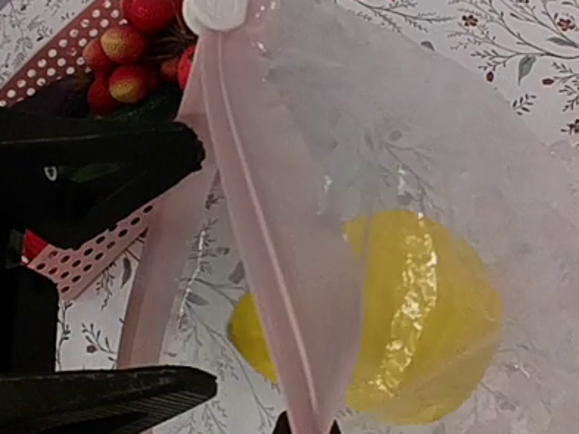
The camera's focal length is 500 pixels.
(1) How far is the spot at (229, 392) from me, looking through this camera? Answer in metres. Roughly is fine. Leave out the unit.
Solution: 0.36
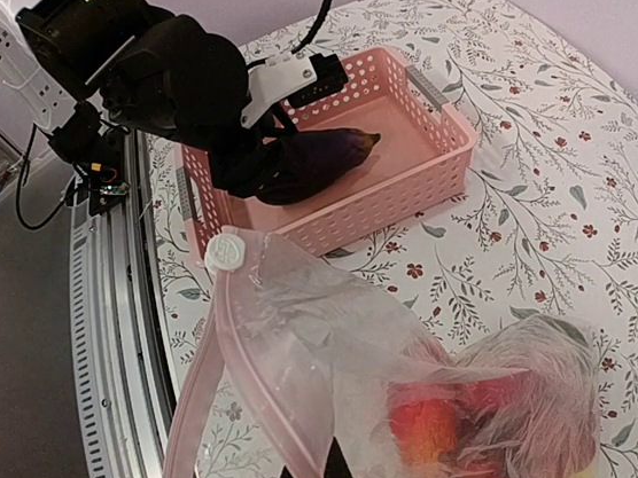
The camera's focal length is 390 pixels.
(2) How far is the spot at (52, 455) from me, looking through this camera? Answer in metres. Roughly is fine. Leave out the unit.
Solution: 0.36
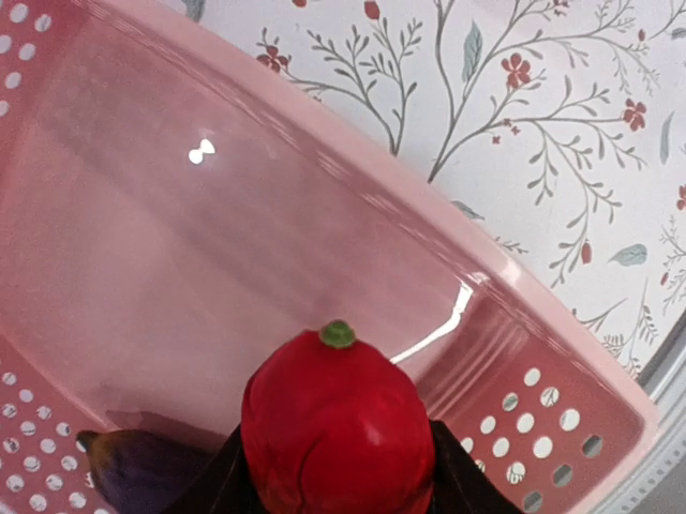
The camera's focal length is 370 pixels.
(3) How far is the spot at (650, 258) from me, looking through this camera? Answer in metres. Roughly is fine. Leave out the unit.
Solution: 0.15
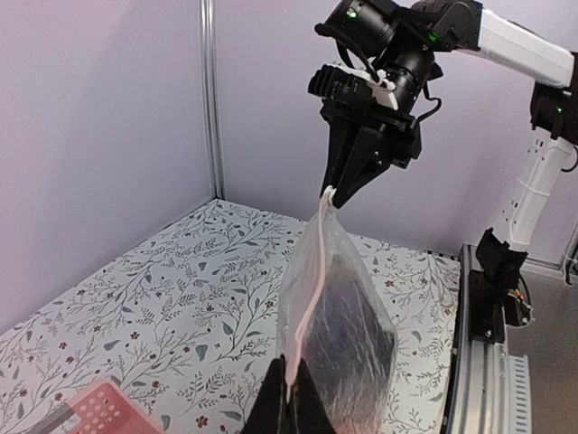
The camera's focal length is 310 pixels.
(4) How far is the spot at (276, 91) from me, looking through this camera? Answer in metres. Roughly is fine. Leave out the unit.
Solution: 0.75
